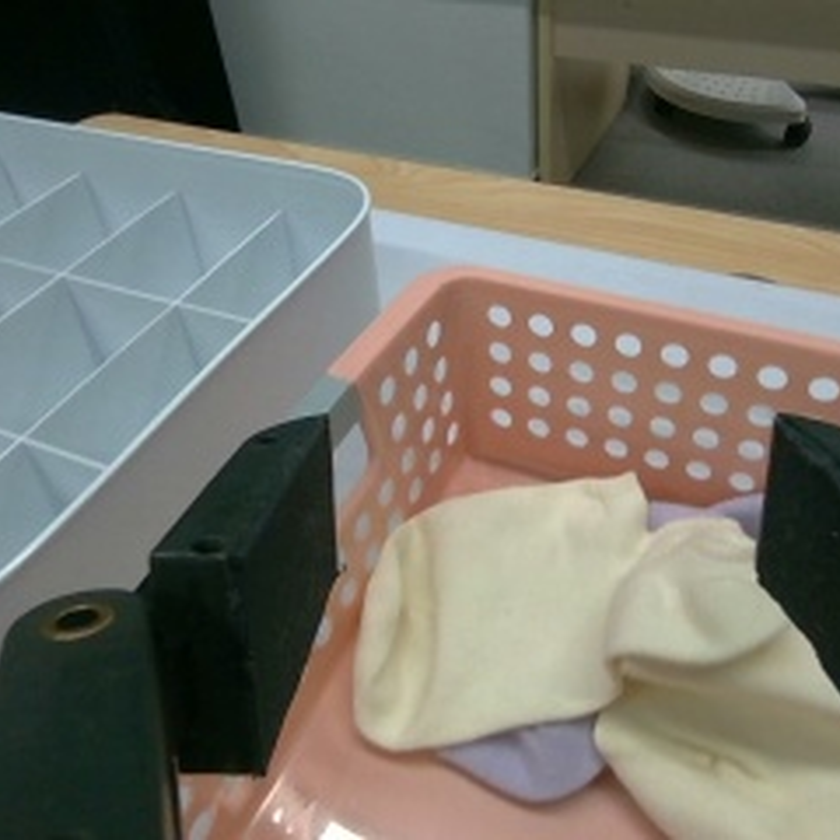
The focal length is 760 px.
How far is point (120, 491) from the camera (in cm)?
21.1
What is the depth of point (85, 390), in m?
0.267
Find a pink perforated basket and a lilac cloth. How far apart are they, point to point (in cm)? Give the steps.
Pink perforated basket: pixel (530, 379), depth ≈ 27.0 cm
Lilac cloth: pixel (533, 761), depth ≈ 20.7 cm
Offset across the image ≈ 10.8 cm
Depth offset = 27.0 - 20.7 = 6.3 cm
Distance = √(offset across the image² + depth offset²) = √(10.8² + 6.3²) = 12.5 cm
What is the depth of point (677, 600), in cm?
20.5
